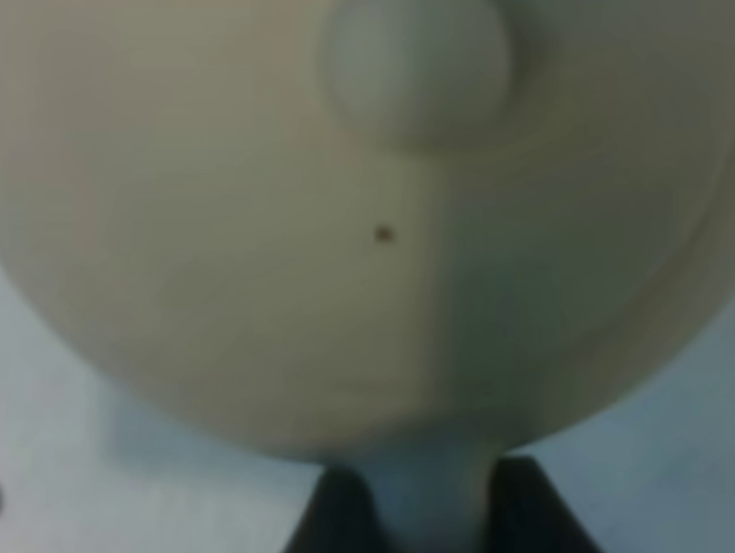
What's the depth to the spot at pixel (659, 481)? Approximately 23.3 cm.
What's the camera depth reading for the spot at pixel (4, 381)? 22.3 cm, roughly.
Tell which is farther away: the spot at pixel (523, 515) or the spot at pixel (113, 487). That's the spot at pixel (113, 487).
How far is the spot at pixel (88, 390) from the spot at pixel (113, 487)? That's roughly 1.9 cm.
